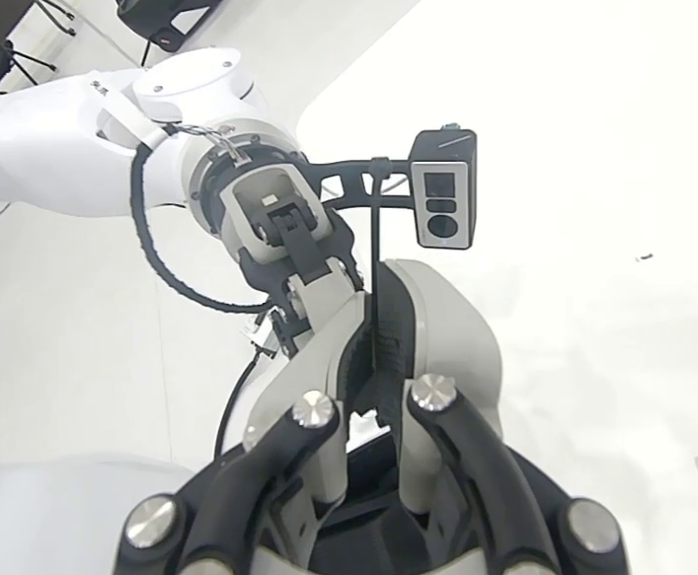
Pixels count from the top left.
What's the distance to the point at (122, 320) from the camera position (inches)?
78.9 inches
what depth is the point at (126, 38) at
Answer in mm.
3153 millimeters
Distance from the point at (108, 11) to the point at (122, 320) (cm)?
285.3 centimeters
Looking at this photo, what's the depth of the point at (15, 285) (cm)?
279.3 centimeters
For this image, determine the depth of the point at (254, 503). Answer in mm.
72 millimeters
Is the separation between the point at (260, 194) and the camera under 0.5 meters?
Yes
